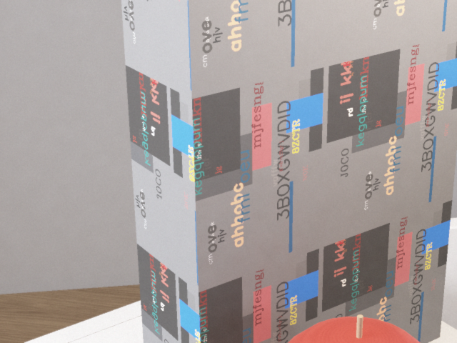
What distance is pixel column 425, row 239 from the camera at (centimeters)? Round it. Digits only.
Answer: 49
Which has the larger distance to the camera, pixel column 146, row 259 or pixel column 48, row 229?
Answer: pixel column 48, row 229
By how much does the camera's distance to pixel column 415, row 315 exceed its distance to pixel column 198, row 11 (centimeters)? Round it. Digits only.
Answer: 15
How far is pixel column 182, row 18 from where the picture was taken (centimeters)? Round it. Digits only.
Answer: 37
